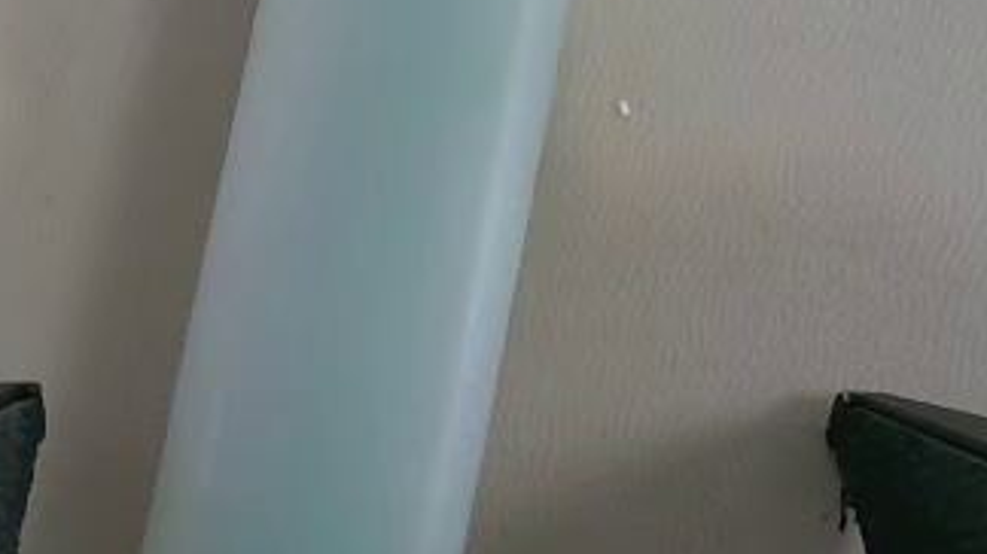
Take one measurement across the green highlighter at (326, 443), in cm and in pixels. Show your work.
Physical size ~ 2.4 cm
Edge pixels: (173, 414), (478, 473)
Apparent size = sqrt((478 - 173)**2 + (473 - 414)**2) = 311 px
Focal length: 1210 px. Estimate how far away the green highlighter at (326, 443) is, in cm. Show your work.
Depth = focal length * physical size / apparent size = 1210 * 2.4 / 311 = 9.3 cm
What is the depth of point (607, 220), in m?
0.103
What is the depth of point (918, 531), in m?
0.085
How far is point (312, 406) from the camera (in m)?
0.090
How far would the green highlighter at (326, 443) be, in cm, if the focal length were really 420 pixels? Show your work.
Depth = focal length * physical size / apparent size = 420 * 2.4 / 311 = 3.2 cm
